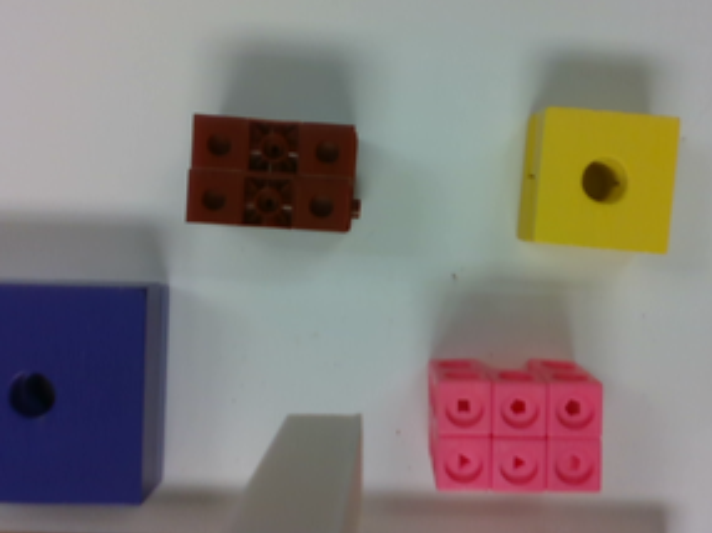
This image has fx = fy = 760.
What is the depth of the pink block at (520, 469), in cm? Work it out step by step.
Real span ≈ 1.9 cm
Edges: (520, 439), (520, 491)
Apparent span = 491 - 439 = 52 px
Distance from the camera = focal length · real span / apparent span = 760 · 1.9 / 52 = 27.8 cm
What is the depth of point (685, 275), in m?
0.314
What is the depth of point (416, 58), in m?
0.306
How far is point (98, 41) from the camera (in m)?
0.301
